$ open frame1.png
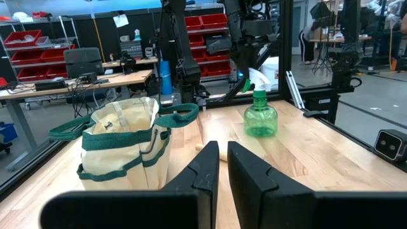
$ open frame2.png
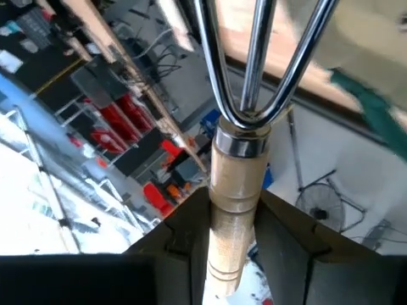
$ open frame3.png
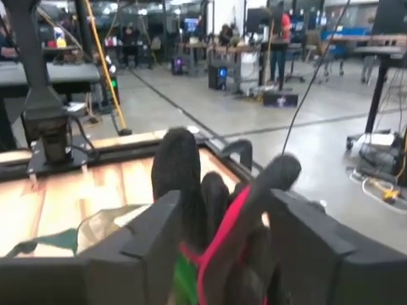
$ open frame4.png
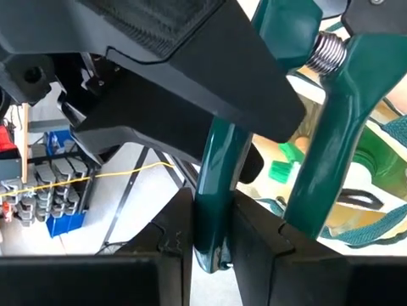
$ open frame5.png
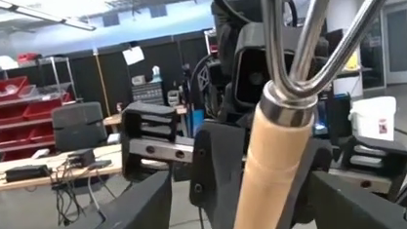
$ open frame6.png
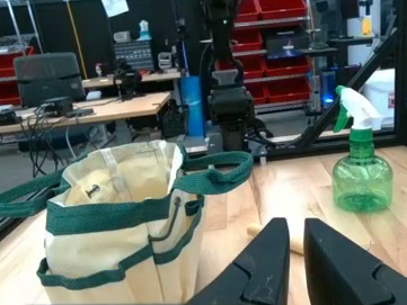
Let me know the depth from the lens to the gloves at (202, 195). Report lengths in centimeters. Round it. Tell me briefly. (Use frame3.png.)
It's roughly 18 cm from the lens.

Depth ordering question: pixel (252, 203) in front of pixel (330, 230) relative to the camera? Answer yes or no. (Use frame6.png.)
no

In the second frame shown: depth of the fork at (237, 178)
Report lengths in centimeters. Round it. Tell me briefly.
Close to 8 cm.

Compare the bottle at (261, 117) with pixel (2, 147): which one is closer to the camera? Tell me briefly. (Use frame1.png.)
It looks like the bottle at (261, 117) is nearer.

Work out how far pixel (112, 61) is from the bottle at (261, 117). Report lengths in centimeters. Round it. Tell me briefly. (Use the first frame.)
Roughly 451 cm.

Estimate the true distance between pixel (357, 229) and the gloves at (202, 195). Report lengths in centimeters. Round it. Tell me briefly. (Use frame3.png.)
Estimated: 187 cm.

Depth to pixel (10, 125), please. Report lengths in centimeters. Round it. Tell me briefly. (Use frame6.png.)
Somewhere near 211 cm.

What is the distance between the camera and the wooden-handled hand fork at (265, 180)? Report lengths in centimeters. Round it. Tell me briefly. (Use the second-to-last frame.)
10 cm or so.

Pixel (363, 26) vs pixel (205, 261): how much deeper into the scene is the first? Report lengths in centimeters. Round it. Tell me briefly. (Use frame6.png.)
Around 323 cm, I think.

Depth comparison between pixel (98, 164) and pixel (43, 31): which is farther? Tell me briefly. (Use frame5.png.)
Pixel (43, 31) is more distant.

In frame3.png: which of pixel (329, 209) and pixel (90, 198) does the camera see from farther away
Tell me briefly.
Pixel (329, 209), it's more distant.

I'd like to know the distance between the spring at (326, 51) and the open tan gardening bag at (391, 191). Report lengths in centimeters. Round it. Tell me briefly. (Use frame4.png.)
Just about 15 cm.

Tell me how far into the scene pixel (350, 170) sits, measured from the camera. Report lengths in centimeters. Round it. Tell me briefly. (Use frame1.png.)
37 cm.

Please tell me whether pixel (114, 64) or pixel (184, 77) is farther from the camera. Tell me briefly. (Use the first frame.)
Pixel (114, 64) sits farther back.

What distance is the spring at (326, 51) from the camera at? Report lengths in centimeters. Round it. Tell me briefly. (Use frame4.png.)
It's 8 cm away.

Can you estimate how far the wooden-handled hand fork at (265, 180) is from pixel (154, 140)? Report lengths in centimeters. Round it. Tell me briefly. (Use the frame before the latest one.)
Straight line: 13 cm.

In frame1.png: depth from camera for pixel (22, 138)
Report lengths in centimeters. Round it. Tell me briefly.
236 cm or so.

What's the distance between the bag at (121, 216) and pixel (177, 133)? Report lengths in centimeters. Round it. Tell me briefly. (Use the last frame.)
That's roughly 211 cm.

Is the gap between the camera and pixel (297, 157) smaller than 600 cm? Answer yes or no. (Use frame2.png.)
yes

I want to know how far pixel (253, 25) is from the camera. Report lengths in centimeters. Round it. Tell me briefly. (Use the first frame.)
Pixel (253, 25) sits about 46 cm away.

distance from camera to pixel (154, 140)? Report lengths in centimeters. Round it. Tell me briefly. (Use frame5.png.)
Maybe 22 cm.

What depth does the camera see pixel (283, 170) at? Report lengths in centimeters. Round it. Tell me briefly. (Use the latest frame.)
Pixel (283, 170) sits about 68 cm away.

